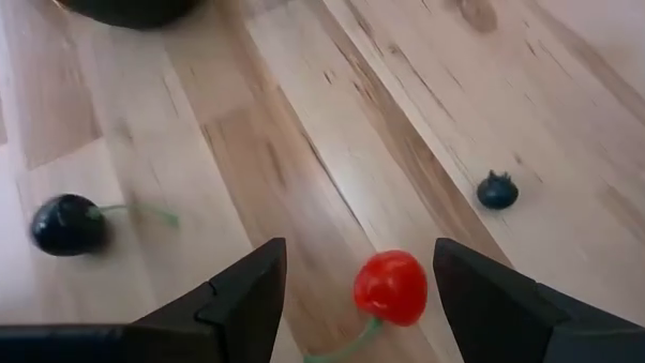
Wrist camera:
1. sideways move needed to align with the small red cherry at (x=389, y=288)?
0.3 in right, approximately.
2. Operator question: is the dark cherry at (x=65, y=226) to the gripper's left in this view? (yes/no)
Yes.
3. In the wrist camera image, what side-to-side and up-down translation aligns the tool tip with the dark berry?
Shift it 2.1 in right and 0.4 in up.
